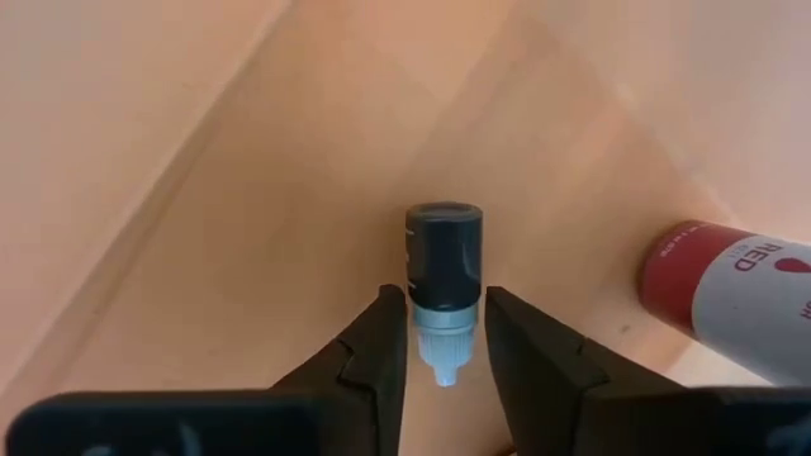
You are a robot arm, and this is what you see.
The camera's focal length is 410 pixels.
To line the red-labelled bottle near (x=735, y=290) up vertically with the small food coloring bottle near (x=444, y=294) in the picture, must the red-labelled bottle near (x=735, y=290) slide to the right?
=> No.
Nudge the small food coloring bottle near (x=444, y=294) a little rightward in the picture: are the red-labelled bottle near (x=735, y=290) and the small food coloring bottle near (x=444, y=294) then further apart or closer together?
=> Closer together.
